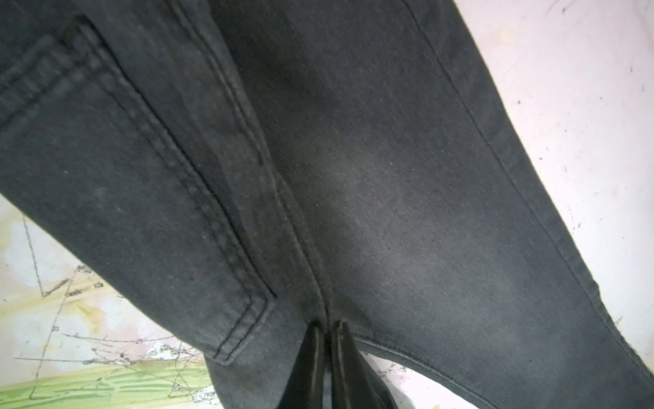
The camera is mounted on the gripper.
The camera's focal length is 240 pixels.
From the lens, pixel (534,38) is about 16.2 cm away.
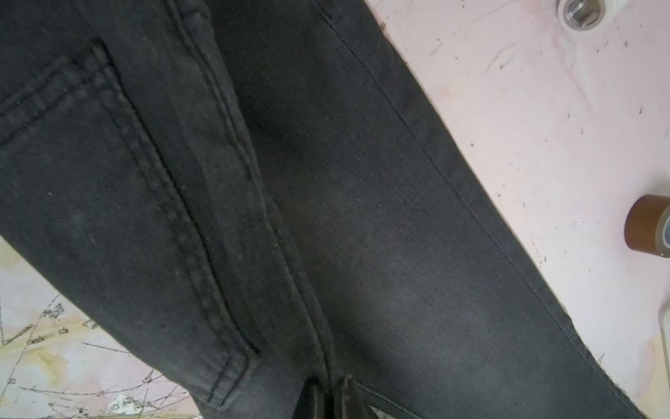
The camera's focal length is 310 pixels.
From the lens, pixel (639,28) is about 28.8 cm away.
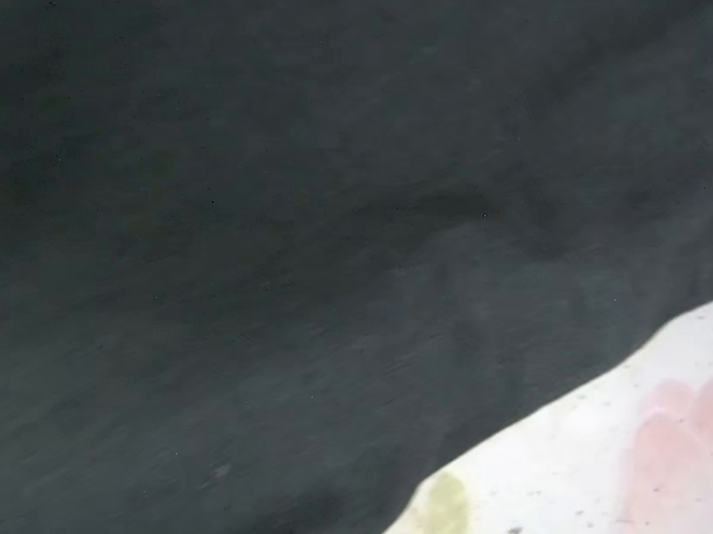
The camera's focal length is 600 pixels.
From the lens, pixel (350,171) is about 15.8 cm away.
